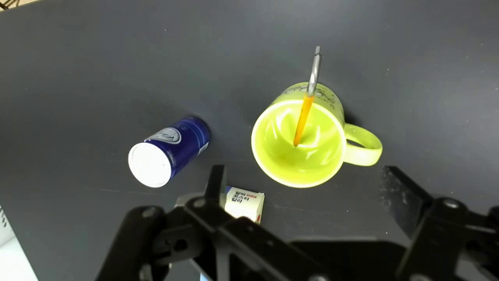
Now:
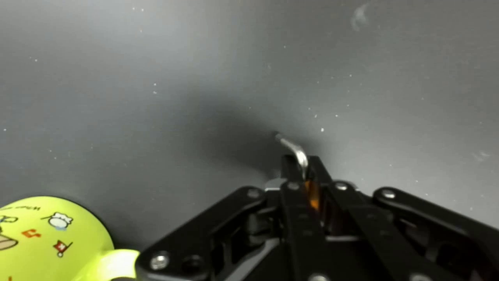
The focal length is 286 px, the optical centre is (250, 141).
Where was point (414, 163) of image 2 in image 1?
out of view
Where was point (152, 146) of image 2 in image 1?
[379, 104]
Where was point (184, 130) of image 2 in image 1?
[401, 95]
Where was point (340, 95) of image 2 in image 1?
out of view
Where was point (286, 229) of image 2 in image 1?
on the gripper
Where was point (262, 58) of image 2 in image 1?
[463, 51]
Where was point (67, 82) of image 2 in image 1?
[337, 67]
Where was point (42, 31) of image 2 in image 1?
[329, 40]
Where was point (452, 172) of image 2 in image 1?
out of view
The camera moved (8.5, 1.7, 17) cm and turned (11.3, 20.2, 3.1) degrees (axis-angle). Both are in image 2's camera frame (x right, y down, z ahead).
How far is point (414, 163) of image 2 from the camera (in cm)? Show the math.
Same point in image 1: out of view, so can't triangulate
Depth ≈ 19.6 cm
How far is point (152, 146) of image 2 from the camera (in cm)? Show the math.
Same point in image 1: (379, 104)
Lens distortion: small
Corrected for the turn = (379, 104) rotated by (-11.3, -20.2, -3.1) degrees = (269, 158)
Parallax in x = 269 - 152 = 117 px
Pixels from centre = 269 - 250 = 19 px
Depth = (focal length · move right - pixels from centre · move ahead) / parallax = (286 · 8.5 - 19 · 17) / 117 = (2431 - 323) / 117 = 2108 / 117 = 18.0 cm
